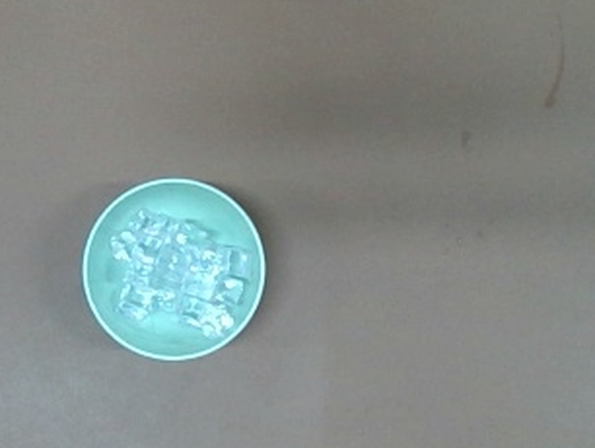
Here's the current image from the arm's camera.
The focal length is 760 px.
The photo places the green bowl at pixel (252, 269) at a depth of 577 mm.
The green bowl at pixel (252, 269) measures 138 mm across.
